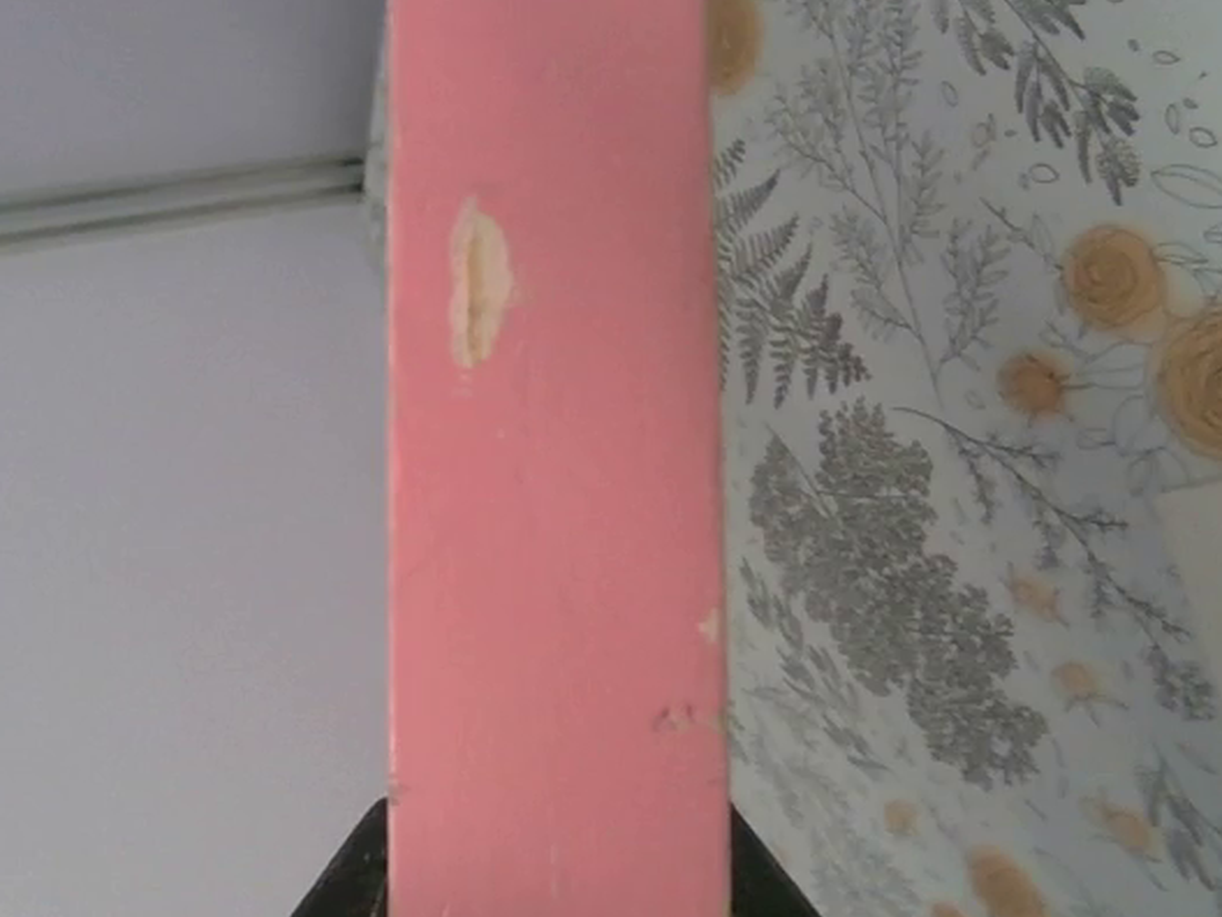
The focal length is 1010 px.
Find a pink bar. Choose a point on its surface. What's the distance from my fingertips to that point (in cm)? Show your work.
Where the fingertips would meet: pixel (555, 853), depth ≈ 9.5 cm
Pink bar: pixel (556, 515), depth ≈ 6.6 cm
Ahead = object depth − fingertip depth = 6.6 − 9.5 = -2.9 cm
Right of the fingertips ≈ -0.1 cm
Down from the fingertips ≈ -3.3 cm
Total distance = √(ahead² + right² + down²) = √((-2.9)² + (-0.1)² + (-3.3)²) = 4.4 cm
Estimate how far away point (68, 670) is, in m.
0.569
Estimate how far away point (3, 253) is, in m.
0.705
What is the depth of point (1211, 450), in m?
0.251
